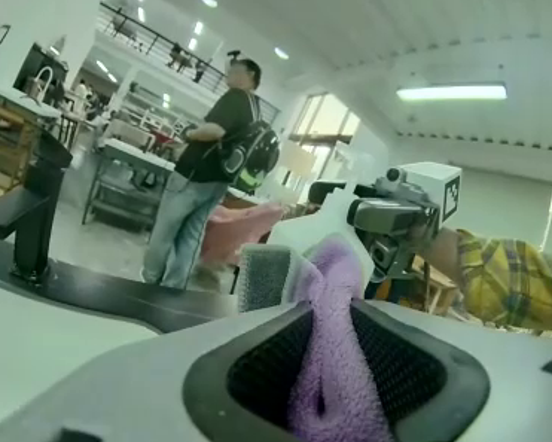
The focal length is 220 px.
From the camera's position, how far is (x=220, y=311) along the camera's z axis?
437 millimetres

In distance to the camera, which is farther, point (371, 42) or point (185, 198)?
point (371, 42)

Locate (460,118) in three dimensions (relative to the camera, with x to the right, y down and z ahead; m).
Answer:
(2.654, -1.476, 2.366)

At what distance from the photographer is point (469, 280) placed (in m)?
0.22

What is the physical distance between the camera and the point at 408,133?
12.274ft

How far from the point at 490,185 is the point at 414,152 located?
1.58 m

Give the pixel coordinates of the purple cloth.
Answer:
(341, 368)

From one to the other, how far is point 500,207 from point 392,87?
2.59 metres

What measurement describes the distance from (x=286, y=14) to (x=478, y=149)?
361.7cm

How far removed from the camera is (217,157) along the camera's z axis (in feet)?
4.26

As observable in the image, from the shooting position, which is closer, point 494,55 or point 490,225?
point 494,55

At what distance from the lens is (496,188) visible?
250.2cm

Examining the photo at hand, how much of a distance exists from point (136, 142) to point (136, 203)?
1295 millimetres

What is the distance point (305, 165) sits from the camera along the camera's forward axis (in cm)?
551.1

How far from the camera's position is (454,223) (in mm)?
3054

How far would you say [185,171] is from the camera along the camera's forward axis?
1.31m

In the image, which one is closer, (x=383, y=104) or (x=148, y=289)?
(x=148, y=289)

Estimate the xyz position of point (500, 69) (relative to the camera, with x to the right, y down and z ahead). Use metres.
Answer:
(2.162, -1.480, 1.208)
